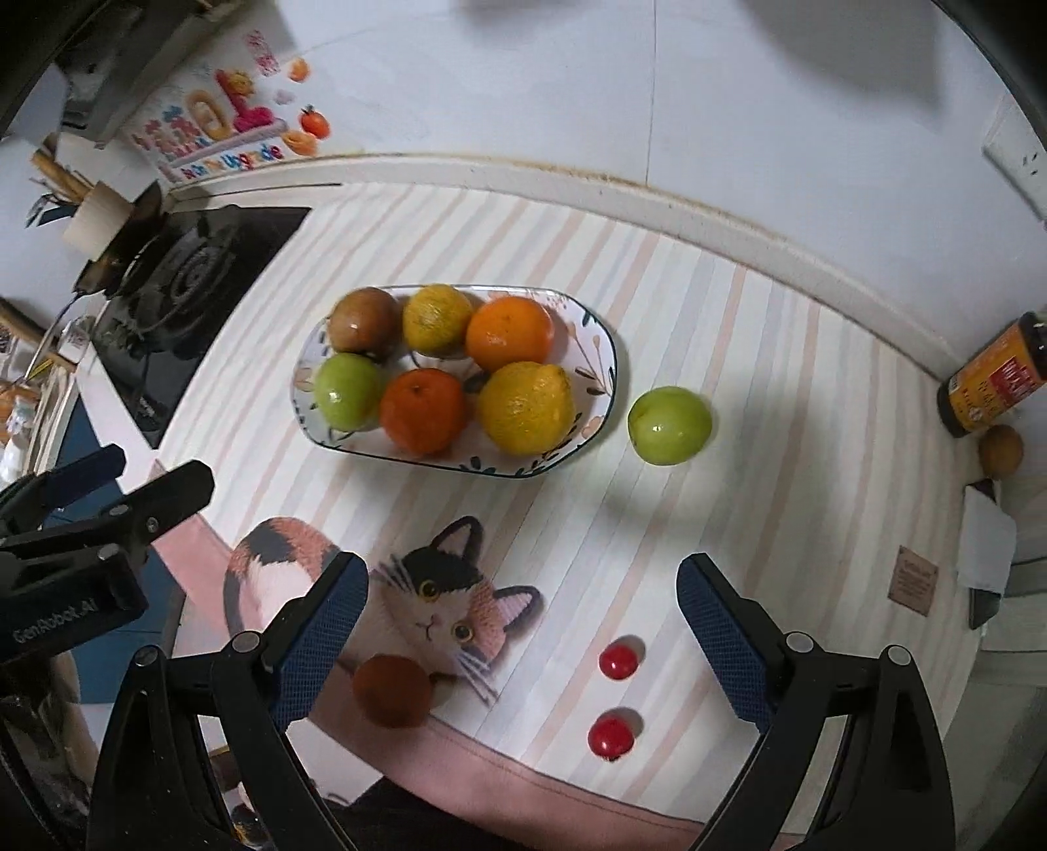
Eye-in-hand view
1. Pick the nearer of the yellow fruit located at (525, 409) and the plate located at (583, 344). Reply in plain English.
Checking the yellow fruit located at (525, 409) against the plate located at (583, 344), the one with less depth is the yellow fruit.
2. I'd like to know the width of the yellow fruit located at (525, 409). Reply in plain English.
The real width of the yellow fruit located at (525, 409) is roughly 61 millimeters.
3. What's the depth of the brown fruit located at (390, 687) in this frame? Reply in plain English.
The range from the camera to the brown fruit located at (390, 687) is 217 millimeters.
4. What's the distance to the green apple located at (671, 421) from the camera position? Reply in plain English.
The green apple located at (671, 421) sits 247 millimeters from the camera.
